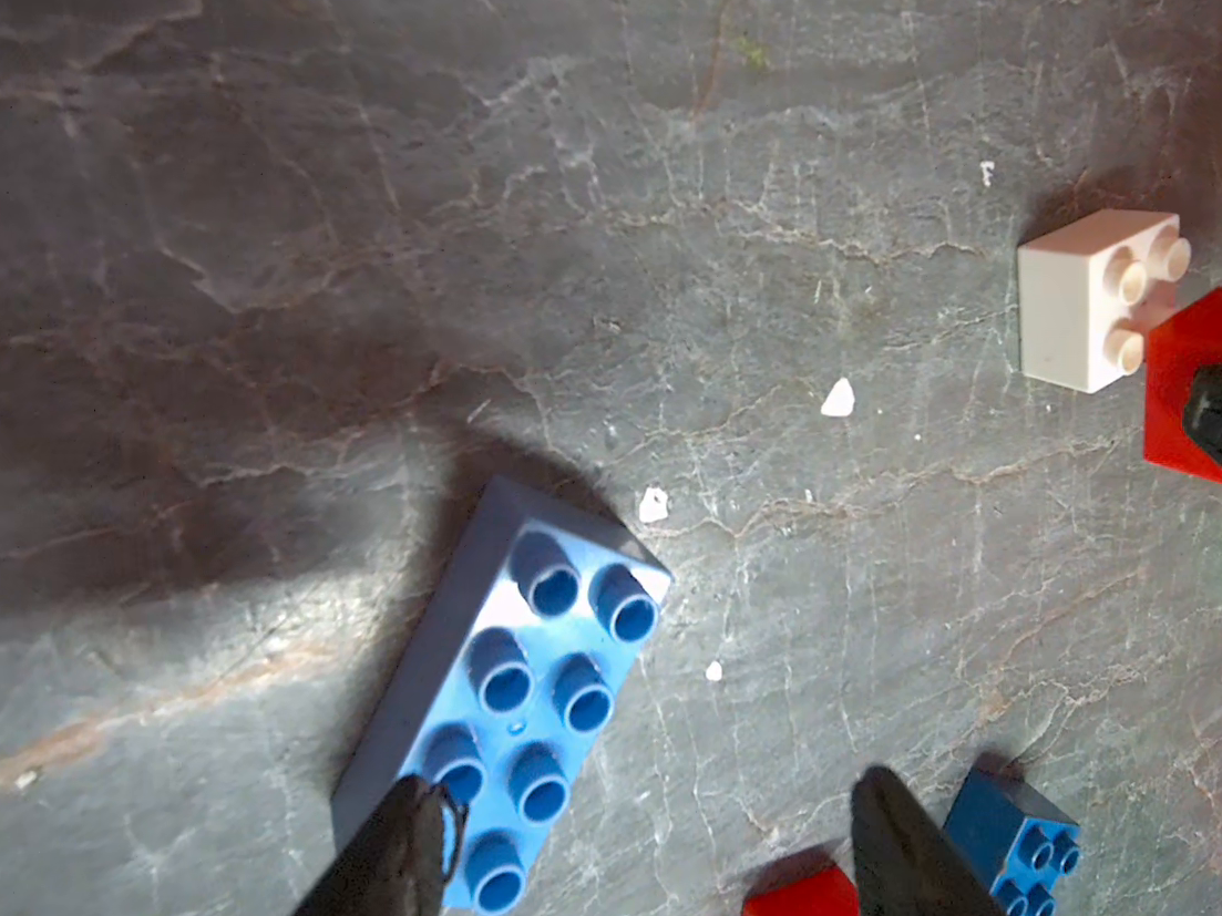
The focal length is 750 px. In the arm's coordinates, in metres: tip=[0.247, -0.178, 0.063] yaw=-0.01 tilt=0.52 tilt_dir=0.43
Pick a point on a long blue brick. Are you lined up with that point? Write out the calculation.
Long blue brick: pixel (521, 681)
Where the gripper would land: (554, 665)
Offset right in the image ≈ -0.006 m
Offset up in the image ≈ 0.001 m
Image right, in the arm's axes = (cos(yaw), sin(yaw)) = (cos(-0.01), sin(-0.01)) = (1.000, -0.010)
Image up, in the arm's axes = (-sin(yaw), cos(yaw)) = (0.010, 1.000)
Move = offset right × image right + offset up × image up = -0.006 × (1.000, -0.010) + 0.001 × (0.010, 1.000) = (-0.006, 0.001) m
Goal = tip + move = (0.247, -0.178) + (-0.006, 0.001) = (0.241, -0.177) m
Length of the move = √((-0.006)² + 0.001²) = 0.006 m
Lined up (within 0.02 m)? 0.006 < 0.02, so yes
